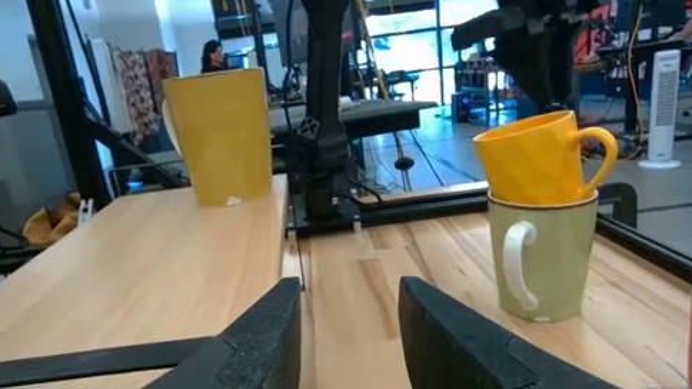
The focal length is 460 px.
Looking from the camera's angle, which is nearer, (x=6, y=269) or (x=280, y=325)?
(x=280, y=325)

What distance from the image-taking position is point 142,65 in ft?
14.227

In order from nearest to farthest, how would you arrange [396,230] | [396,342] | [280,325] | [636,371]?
1. [280,325]
2. [636,371]
3. [396,342]
4. [396,230]

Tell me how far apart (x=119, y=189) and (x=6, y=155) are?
912 millimetres

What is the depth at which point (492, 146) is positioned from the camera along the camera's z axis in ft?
1.397

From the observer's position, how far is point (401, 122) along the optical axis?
125.4 cm

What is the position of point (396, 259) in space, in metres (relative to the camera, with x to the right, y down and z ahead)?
(0.066, 0.087, 0.621)

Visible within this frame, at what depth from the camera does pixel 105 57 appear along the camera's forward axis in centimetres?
410.5

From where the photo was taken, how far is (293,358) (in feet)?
0.288

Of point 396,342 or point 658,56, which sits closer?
point 396,342

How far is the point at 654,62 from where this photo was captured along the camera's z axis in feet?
12.520

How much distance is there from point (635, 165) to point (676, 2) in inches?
50.17

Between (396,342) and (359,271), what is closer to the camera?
(396,342)

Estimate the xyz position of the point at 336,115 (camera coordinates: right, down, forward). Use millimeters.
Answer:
(-16, -119, 710)

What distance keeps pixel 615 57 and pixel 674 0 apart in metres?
0.525

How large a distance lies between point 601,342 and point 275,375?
0.416 m

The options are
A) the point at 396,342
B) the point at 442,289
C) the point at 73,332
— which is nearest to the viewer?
the point at 73,332

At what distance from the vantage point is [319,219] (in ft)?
2.503

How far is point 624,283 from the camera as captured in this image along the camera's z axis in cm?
49.9

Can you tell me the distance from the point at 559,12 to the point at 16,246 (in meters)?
0.884

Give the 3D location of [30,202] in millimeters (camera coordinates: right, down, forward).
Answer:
(-999, 24, 1389)

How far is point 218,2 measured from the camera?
4.607 metres

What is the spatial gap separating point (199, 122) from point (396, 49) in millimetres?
4792
